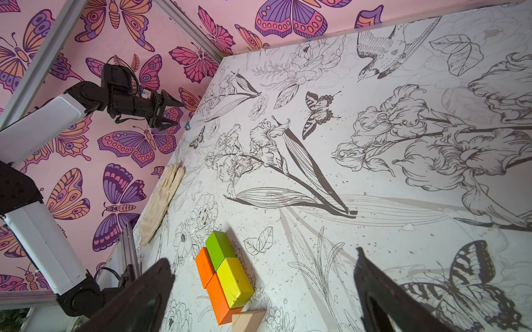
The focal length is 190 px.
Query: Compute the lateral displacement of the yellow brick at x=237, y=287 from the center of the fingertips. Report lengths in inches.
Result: About 1.4 inches to the left, I think.
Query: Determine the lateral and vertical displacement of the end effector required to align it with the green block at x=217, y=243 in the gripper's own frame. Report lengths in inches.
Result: Move the gripper 3.1 inches to the left and 7.1 inches down.
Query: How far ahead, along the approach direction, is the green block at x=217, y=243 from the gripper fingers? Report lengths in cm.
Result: 17.5 centimeters from the fingertips.
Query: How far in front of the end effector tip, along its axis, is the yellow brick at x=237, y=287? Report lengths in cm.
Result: Close to 10.6 centimeters.
